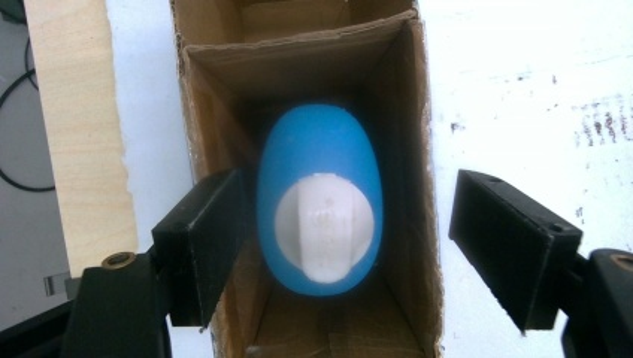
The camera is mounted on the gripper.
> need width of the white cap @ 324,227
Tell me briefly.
0.031 metres wide.
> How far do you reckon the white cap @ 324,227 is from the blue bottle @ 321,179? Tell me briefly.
They're about 0.016 metres apart.
